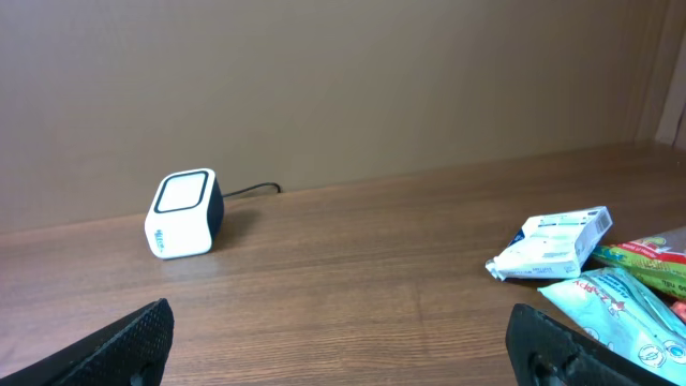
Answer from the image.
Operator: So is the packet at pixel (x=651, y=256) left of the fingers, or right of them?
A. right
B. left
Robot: A
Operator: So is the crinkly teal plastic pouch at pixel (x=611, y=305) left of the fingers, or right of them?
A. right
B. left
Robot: A
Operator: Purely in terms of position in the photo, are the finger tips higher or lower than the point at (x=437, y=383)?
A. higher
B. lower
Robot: A
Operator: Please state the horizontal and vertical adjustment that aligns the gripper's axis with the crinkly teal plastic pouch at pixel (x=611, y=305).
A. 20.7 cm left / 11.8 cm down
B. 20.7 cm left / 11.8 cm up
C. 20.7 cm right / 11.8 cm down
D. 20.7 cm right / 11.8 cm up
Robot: C
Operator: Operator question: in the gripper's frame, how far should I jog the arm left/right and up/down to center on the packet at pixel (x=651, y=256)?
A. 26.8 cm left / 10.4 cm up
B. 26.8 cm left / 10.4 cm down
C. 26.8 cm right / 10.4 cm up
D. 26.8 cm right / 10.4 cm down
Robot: D
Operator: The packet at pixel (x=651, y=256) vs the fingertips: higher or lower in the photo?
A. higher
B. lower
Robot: A
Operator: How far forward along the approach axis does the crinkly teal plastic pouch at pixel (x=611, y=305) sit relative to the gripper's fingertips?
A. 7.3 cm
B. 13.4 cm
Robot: B
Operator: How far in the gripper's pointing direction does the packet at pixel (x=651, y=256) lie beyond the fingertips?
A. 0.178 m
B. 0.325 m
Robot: A
